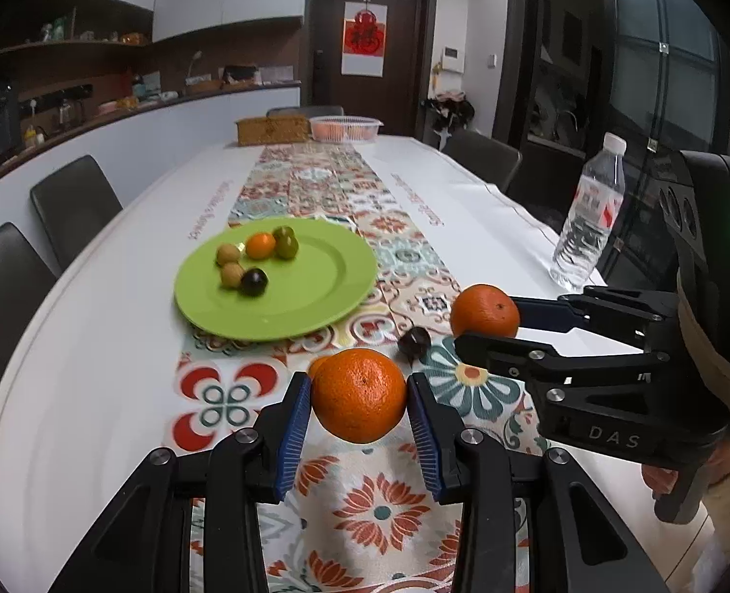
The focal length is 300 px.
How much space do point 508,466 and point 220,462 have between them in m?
0.075

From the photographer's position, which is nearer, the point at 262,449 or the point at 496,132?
the point at 262,449

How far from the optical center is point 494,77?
4.855 feet

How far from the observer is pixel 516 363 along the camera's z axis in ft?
0.390

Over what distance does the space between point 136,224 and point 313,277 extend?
40.4 cm

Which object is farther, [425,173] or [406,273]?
[425,173]

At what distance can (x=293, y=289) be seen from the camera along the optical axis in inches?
11.74

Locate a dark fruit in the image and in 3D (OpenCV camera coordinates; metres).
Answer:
(413,343), at (0.038, 0.037, 0.233)

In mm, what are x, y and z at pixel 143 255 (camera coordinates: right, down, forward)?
(-323, -63, 348)

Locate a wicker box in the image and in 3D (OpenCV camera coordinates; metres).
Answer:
(271, 129), at (-0.320, -0.581, 0.886)

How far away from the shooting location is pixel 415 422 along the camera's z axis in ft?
0.329

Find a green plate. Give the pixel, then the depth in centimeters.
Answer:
(314,284), 30.6 centimeters

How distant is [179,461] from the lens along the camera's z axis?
6.3 centimetres

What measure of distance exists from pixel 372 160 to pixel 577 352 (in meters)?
0.682

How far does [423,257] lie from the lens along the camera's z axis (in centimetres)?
37.1

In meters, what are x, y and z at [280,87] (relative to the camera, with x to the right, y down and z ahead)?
(-0.529, -1.346, 1.528)

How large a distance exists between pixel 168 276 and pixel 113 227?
0.956 ft

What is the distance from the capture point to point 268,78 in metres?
1.596

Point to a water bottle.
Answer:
(589,216)

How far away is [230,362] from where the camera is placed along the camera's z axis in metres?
0.226

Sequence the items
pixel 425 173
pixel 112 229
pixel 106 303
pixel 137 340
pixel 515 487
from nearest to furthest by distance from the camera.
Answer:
1. pixel 515 487
2. pixel 137 340
3. pixel 106 303
4. pixel 112 229
5. pixel 425 173
